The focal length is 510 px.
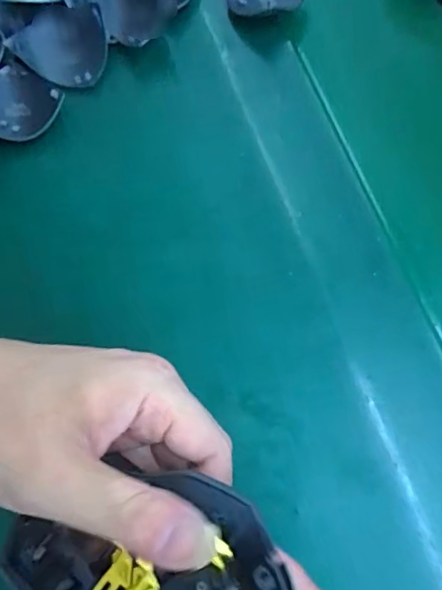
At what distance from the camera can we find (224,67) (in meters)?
0.340

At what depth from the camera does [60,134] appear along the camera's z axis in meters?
0.344

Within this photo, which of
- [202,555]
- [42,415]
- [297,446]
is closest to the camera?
[202,555]

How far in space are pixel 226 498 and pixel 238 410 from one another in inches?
3.12

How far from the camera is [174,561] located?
17.4cm

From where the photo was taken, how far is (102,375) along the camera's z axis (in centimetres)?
20.6

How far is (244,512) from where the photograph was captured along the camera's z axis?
200 mm

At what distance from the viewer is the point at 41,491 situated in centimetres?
18.1

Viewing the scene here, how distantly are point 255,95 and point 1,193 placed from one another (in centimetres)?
17.8

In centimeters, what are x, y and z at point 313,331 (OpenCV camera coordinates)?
(5.4, 2.1, 28.8)

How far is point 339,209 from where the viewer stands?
1.026 feet

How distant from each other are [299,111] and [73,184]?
0.516 feet

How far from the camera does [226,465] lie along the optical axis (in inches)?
8.71

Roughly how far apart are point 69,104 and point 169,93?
0.069 meters

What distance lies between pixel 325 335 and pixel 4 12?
0.307 metres

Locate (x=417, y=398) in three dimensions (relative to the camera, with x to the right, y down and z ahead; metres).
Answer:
(0.109, 0.057, 0.276)

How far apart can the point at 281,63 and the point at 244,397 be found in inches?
9.17

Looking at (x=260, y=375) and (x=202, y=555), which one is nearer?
(x=202, y=555)

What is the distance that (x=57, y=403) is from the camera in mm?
197

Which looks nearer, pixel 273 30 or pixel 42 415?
pixel 42 415

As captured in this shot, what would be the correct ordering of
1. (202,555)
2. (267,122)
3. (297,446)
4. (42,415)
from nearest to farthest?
(202,555), (42,415), (297,446), (267,122)

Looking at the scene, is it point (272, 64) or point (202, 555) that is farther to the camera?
point (272, 64)

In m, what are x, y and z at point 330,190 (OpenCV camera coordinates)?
(0.070, -0.066, 0.319)
